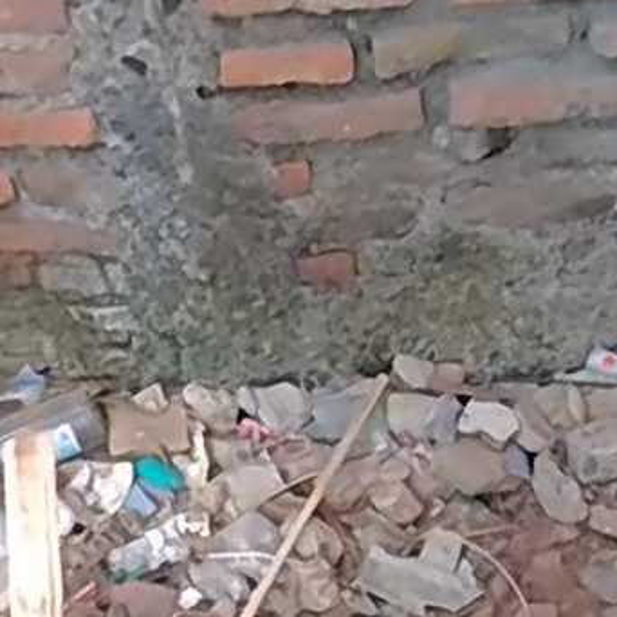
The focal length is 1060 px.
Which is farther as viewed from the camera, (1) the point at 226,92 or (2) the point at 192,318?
(2) the point at 192,318

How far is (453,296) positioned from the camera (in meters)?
1.39

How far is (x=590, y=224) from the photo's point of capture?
53.09 inches

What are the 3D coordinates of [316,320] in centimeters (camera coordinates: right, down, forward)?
(1.2, 1.6, 139.4)

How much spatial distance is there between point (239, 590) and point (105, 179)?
49.1cm

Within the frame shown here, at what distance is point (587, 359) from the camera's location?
4.746 feet

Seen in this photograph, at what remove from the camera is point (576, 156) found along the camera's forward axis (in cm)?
129.6

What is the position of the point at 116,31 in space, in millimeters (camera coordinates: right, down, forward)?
(-196, -284, 1162)

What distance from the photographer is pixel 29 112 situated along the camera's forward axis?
122.2cm

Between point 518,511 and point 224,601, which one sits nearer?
point 224,601

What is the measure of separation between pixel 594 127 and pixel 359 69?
0.30m

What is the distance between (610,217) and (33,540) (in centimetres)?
104.1

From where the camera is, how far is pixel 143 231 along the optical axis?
1.29 meters

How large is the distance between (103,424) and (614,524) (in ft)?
2.16

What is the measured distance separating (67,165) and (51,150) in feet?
0.07

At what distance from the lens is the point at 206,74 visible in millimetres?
1195

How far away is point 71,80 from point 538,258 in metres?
0.60

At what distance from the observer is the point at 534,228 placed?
1.35m

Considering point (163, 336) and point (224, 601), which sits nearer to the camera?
point (224, 601)

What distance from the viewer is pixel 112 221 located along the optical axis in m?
1.29

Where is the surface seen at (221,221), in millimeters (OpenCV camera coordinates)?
(-101, -101, 1290)
